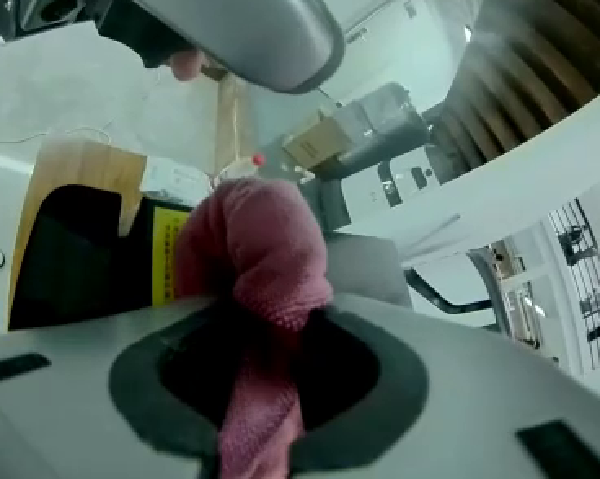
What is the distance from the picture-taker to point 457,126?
7.819ft

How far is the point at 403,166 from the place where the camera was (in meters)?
1.77

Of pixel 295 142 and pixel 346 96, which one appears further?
pixel 346 96

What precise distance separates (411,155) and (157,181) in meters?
1.77

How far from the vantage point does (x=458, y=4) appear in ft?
6.46

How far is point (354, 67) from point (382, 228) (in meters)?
3.16

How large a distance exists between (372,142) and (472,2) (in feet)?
6.82

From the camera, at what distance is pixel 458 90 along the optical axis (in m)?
2.08

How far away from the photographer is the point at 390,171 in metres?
1.84

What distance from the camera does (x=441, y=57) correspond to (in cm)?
295.8

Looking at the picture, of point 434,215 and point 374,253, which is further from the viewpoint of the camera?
point 434,215

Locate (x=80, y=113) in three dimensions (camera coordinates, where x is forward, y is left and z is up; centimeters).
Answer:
(100.4, 132.3, 67.4)

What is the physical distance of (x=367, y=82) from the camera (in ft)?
11.09

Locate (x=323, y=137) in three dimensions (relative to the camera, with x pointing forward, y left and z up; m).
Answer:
(1.905, -0.209, 0.822)

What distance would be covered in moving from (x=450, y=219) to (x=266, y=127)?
1.62m

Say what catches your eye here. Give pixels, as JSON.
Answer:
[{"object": "pink cloth", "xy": [261, 243]}]

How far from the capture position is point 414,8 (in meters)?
2.20

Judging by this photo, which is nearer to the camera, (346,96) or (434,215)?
(434,215)
